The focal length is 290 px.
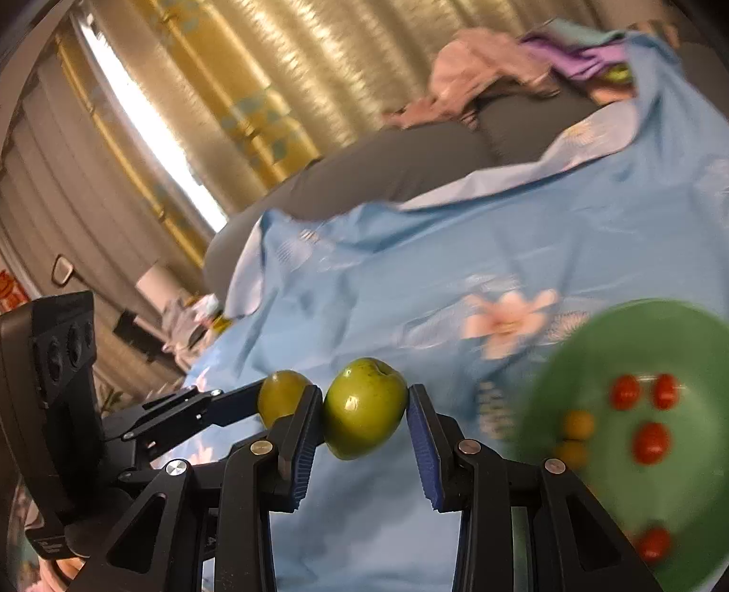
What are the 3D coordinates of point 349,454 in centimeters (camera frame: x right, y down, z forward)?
(-0.6, 6.5, 10.8)

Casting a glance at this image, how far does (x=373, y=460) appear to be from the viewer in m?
0.252

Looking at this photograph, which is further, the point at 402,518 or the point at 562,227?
the point at 562,227

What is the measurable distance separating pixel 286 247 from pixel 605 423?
2.003 ft

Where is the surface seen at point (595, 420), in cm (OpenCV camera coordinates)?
(18.0, 9.2, 15.8)

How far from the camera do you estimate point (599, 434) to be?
0.150 meters

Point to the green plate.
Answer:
[698, 342]

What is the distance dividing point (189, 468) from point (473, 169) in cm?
58.1

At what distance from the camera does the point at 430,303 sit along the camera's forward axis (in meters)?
0.375

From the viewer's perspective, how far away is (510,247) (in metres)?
0.367

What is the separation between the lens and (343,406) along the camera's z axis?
106 mm

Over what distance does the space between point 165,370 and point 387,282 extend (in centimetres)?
185.2

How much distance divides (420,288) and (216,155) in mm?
961

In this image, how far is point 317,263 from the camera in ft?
1.996

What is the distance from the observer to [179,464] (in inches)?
2.45

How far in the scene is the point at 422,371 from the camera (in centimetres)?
30.1

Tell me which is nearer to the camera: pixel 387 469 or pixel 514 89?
pixel 387 469

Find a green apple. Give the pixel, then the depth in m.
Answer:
[363, 407], 0.103 m

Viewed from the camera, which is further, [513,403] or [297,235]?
[297,235]
